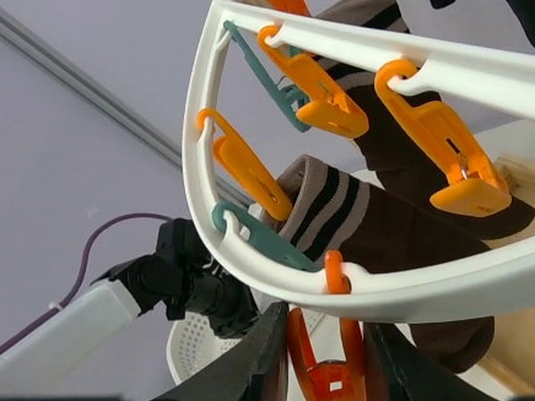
- gripper tip distance to the teal clip located at (263, 239): 48 mm
- sideways alignment to the dangling orange clip located at (315, 377): Left by 3 mm
